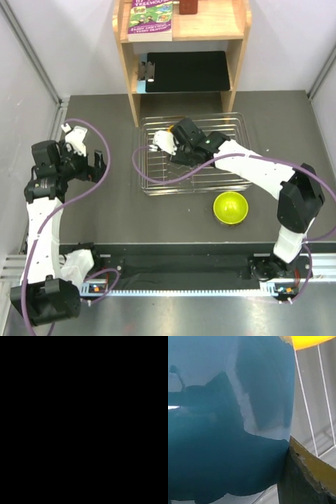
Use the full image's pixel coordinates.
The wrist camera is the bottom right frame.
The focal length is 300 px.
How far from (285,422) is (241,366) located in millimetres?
27

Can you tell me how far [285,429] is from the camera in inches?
4.28

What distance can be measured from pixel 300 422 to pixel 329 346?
10.1cm

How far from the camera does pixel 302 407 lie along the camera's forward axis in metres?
0.371

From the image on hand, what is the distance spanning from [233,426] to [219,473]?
0.053 feet

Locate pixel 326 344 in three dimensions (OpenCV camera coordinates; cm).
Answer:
(8.8, -8.9, 34.8)

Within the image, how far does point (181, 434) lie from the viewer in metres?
0.088

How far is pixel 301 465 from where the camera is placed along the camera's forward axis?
9.9 cm

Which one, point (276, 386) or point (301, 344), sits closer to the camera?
point (276, 386)

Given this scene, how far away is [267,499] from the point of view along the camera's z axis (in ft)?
1.345

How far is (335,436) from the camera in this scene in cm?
43.3

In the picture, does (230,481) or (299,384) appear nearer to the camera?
(230,481)

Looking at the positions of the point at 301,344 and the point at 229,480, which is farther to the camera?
the point at 301,344

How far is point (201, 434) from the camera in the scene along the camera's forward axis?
0.090 metres

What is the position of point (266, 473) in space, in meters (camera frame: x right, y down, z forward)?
(0.005, 0.019, 0.108)

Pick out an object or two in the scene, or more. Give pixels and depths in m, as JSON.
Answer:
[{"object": "blue bowl", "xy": [224, 401], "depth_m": 0.091}]

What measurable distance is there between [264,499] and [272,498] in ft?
0.048

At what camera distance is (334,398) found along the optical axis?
1.296 ft
